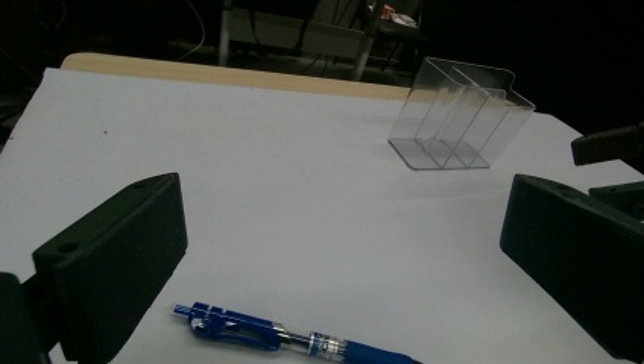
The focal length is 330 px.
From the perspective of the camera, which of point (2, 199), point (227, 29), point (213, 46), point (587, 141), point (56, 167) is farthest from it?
point (213, 46)

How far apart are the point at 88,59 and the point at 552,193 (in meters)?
0.485

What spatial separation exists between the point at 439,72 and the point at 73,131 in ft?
1.071

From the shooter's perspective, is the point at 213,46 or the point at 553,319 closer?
the point at 553,319

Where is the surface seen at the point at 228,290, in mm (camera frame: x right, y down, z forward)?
(-57, 65, 199)

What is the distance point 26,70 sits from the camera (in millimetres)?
1198

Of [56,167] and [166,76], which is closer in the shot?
[56,167]

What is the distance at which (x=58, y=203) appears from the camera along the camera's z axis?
213mm

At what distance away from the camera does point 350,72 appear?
221.6 cm

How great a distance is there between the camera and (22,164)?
0.230 meters

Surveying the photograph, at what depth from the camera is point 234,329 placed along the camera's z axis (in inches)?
6.92

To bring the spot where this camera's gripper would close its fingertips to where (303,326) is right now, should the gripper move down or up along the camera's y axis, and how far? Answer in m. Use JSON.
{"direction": "down", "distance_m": 0.083}

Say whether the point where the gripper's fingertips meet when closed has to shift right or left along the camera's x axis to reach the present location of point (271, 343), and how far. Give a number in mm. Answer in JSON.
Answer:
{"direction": "left", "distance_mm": 38}

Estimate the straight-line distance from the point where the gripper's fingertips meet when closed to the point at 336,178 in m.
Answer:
0.199

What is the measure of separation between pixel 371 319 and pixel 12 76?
1.603 metres

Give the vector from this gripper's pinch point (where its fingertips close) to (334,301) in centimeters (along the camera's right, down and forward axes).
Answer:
(-0.2, 7.5, 10.0)

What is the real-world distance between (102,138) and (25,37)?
4.396ft

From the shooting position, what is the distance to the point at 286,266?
22.3cm

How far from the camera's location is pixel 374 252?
25.3 centimetres

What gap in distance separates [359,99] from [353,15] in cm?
175.3

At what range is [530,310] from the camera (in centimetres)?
24.9

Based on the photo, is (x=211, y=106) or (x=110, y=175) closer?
(x=110, y=175)

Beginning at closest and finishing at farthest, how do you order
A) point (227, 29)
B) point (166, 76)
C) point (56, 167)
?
point (56, 167) < point (166, 76) < point (227, 29)

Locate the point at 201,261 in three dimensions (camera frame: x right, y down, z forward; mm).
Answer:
(-77, 50, 208)

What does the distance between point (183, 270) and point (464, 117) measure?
283mm

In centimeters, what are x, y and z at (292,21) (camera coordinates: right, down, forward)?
(-13.5, -72.1, 147.5)

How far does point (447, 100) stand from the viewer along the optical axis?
1.040 feet
